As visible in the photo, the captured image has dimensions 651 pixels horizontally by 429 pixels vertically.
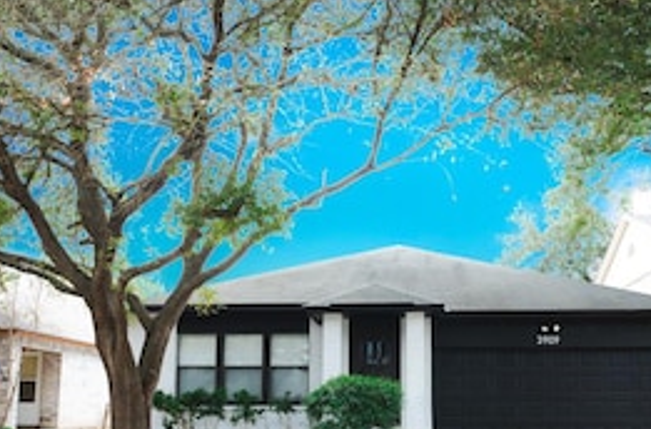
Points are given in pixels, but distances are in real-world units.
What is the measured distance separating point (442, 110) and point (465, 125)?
43 centimetres

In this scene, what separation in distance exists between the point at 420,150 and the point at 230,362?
20.7ft

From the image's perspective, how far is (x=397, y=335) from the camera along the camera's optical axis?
50.5 ft

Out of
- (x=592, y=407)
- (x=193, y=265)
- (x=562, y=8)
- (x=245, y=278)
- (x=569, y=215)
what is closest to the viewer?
(x=562, y=8)

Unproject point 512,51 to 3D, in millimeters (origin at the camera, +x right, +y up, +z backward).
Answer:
(2638, 2268, -11278)

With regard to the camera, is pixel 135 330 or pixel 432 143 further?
pixel 135 330

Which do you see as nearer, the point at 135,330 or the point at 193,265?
the point at 193,265

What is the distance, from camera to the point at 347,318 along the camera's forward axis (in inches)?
603

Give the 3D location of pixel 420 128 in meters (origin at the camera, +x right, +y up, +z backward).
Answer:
(1.44, 1.26, -12.04)

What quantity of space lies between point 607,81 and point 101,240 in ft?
24.8

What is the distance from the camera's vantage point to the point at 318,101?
37.8 feet

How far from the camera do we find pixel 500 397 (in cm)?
1539

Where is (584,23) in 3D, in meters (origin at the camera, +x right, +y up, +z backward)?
(3.44, 2.51, -10.56)

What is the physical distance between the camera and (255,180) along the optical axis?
37.9ft

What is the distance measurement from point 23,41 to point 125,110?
54.8 inches

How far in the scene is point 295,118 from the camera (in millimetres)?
12084

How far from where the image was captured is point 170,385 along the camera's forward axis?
15.9 meters

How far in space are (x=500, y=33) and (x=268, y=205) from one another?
412 centimetres

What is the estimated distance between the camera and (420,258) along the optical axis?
18.9m

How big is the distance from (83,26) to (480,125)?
572 centimetres

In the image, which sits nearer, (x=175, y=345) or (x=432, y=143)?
(x=432, y=143)

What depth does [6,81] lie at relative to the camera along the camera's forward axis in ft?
31.7

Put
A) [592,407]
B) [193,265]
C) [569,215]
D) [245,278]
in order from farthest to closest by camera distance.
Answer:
1. [569,215]
2. [245,278]
3. [592,407]
4. [193,265]
